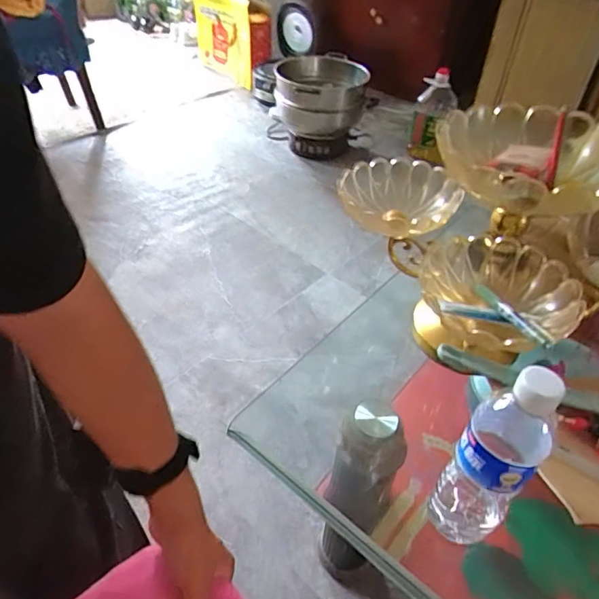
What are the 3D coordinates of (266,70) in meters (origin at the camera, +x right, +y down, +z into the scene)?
(-0.132, -0.920, 1.889)

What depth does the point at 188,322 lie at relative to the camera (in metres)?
1.23

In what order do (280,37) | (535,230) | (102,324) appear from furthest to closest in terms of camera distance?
1. (280,37)
2. (535,230)
3. (102,324)

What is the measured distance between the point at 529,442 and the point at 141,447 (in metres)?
0.32

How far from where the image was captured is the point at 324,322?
1.23 m

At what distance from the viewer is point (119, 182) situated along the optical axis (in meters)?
1.67

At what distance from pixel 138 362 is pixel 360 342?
35.08 inches

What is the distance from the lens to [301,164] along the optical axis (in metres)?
1.78

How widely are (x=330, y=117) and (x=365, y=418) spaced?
1313mm

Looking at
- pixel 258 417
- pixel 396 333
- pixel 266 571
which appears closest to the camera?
pixel 266 571

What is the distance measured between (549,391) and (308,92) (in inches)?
58.49

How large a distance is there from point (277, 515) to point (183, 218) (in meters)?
1.00

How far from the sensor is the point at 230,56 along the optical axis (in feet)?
7.01

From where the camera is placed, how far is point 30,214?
0.27 m

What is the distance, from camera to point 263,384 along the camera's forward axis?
1112 mm

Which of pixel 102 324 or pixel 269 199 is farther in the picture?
pixel 269 199

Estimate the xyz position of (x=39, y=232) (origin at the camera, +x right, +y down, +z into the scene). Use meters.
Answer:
(-0.153, -0.039, 0.277)

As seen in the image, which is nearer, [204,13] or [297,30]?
[297,30]

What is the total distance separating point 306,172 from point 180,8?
1381 millimetres

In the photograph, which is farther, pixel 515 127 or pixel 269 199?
pixel 269 199

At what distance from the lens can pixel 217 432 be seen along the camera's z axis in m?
1.01

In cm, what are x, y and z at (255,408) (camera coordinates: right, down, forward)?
(-10.1, 24.7, 106.4)

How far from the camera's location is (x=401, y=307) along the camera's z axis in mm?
1253
